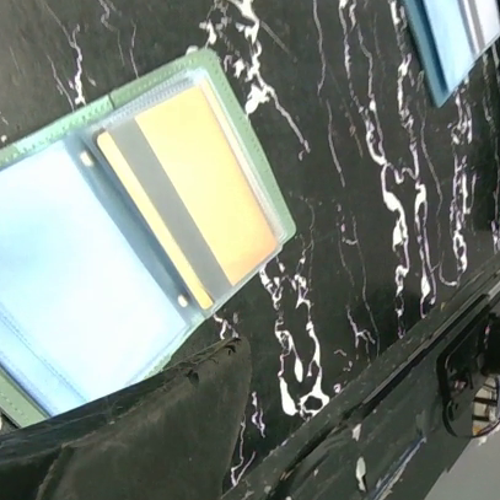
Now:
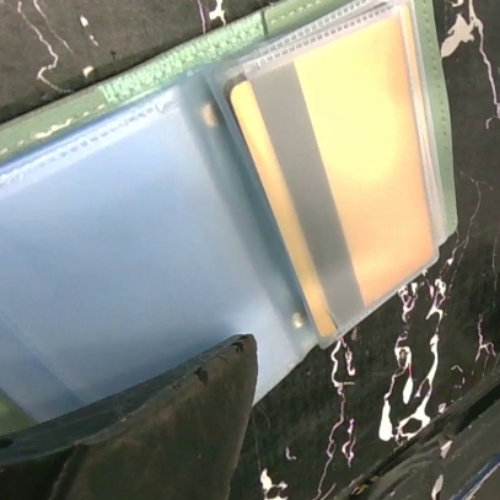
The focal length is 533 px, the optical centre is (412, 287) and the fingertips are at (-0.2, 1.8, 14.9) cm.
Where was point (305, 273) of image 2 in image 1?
[180, 263]
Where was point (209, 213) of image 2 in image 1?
[102, 223]
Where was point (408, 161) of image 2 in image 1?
[238, 182]
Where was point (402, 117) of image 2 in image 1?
[224, 153]
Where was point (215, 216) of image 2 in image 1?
[107, 226]
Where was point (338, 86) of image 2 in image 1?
[170, 132]
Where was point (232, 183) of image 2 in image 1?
[113, 202]
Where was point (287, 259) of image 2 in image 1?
[164, 253]
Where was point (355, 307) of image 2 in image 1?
[225, 286]
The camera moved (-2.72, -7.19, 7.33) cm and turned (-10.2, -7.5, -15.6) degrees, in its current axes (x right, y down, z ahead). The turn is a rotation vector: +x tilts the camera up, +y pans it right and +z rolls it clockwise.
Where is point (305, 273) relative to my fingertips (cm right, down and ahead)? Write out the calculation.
Match in image 1: (180, 263)
Lens distortion: small
With the camera's turn undone = (180, 263) rotated by (10.2, 7.5, 15.6) degrees = (279, 118)
Shift in y = 118 - 273 = -155 px
Pixels from centre = 118 - 287 = -169 px
Depth = (focal length × move down - pixels from centre × move ahead) / shift = (533 × (-7.19) - (-169) × 7.33) / (-155) = (-3832.27 - (-1238.77)) / (-155) = -2593.5 / (-155) = 16.7 cm
Right of the camera = (x - centre x) × depth / focal length = (305 - 412) × 16.7 / 533 = -3.4 cm
Down from the camera = (y - centre y) × depth / focal length = (273 - 287) × 16.7 / 533 = -0.4 cm
Offset = (right, down, depth) - fingertips = (-3.4, -0.4, 16.7) - (-0.2, 1.8, 14.9) = (-3.2, -2.2, 1.8) cm
Between the fingers? no
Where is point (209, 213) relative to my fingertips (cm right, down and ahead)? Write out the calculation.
Match in image 1: (102, 223)
Lens distortion: small
With the camera's turn undone = (102, 223) rotated by (10.2, 7.5, 15.6) degrees = (216, 60)
Shift in y = 60 - 213 = -153 px
Pixels from centre = 60 - 287 = -227 px
Depth = (focal length × move down - pixels from centre × move ahead) / shift = (533 × (-7.19) - (-227) × 7.33) / (-153) = (-3832.27 - (-1663.91)) / (-153) = -2168.36 / (-153) = 14.2 cm
Right of the camera = (x - centre x) × depth / focal length = (209 - 412) × 14.2 / 533 = -5.4 cm
Down from the camera = (y - centre y) × depth / focal length = (213 - 287) × 14.2 / 533 = -2.0 cm
Offset = (right, down, depth) - fingertips = (-5.4, -2.0, 14.2) - (-0.2, 1.8, 14.9) = (-5.2, -3.8, -0.7) cm
Between the fingers? no
